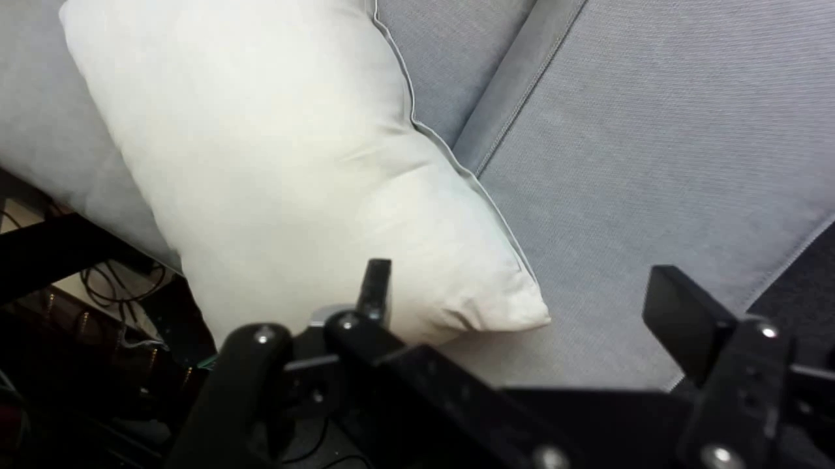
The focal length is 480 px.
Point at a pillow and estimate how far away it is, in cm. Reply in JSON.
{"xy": [300, 183], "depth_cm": 29.5}
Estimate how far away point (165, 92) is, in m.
0.32
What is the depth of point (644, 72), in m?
0.32
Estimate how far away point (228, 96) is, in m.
0.30
